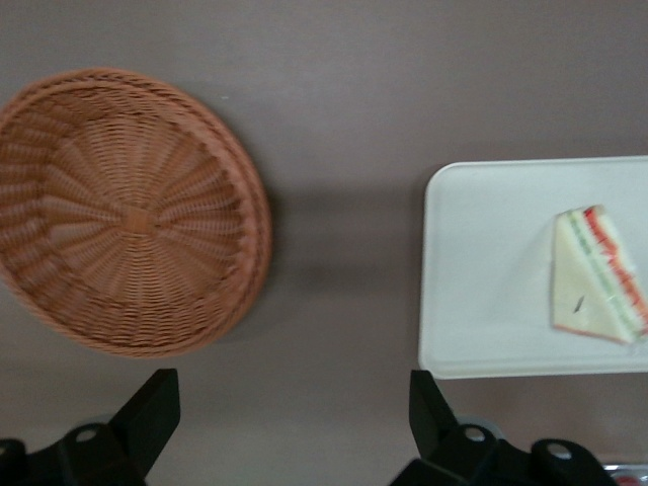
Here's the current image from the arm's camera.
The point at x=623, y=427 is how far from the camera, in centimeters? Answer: 52.5 cm.
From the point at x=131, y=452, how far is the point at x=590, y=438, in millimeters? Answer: 623 mm.
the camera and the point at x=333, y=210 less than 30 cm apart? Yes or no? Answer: No.
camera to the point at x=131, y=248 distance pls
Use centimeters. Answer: 43.7 cm.
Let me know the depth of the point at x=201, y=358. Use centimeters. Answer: 49.3 cm.
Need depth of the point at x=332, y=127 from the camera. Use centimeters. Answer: 40.7 cm.
